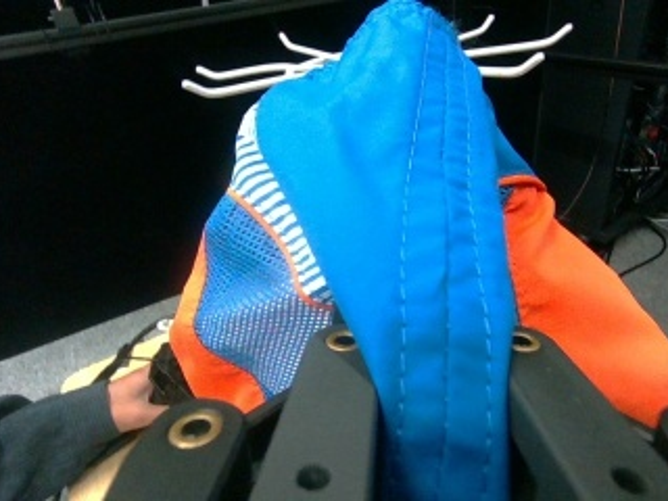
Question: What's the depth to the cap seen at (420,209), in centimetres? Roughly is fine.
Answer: 8 cm

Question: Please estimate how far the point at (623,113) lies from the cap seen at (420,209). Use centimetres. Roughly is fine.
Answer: 174 cm

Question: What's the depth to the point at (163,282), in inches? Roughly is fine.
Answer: 63 in

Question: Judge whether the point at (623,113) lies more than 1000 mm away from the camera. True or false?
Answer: True

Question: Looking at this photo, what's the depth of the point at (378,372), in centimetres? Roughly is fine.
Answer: 7 cm

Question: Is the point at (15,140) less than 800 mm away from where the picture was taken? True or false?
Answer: False

